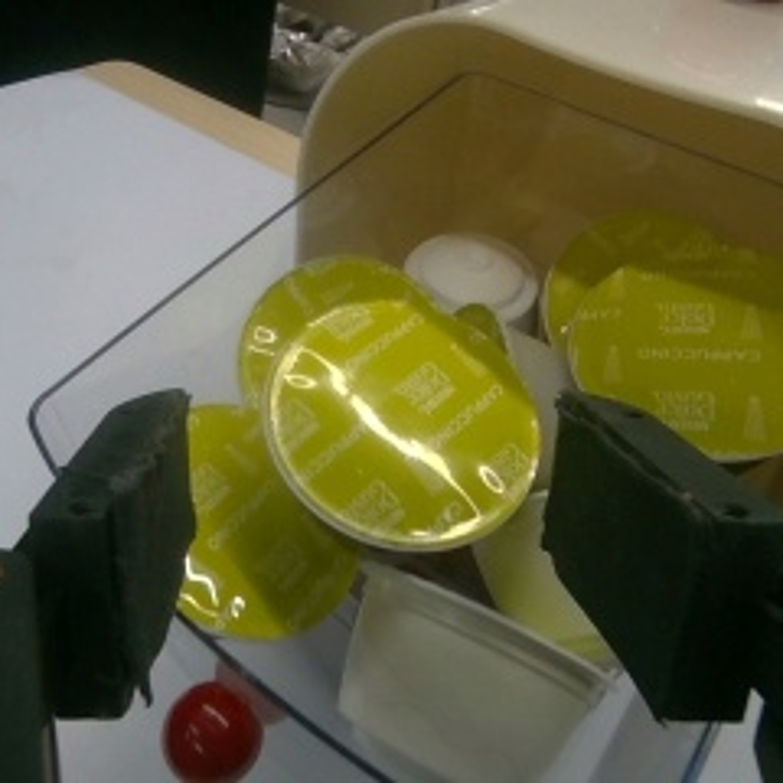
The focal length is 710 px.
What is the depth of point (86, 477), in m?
0.077
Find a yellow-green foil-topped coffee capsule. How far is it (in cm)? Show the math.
Position in the image: (399, 415)
Opposite edges: (279, 365), (527, 489)
Span in the image = sqrt((527 - 279)^2 + (489 - 365)^2) = 277 px
True span ≈ 5.1 cm
Depth = focal length * true span / span in the image = 710 * 5.1 / 277 = 13.1 cm
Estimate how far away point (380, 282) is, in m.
0.161
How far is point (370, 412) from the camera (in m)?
0.133
